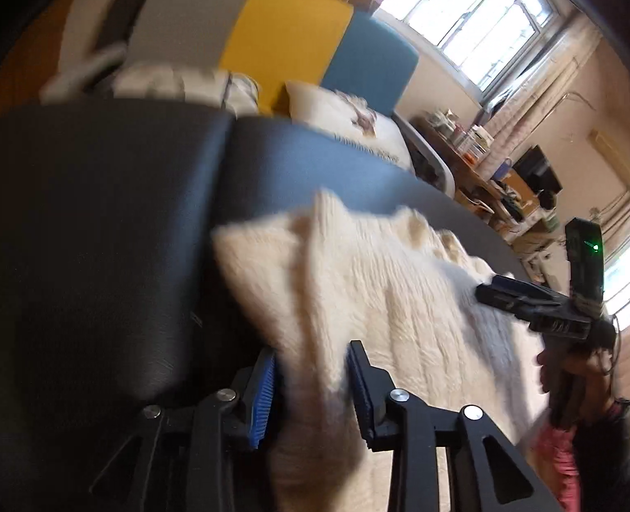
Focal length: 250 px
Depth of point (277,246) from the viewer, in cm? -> 13.2 cm.
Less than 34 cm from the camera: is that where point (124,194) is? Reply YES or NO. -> YES.
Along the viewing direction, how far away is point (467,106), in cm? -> 124.1 cm.
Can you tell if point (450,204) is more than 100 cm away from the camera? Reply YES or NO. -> NO.
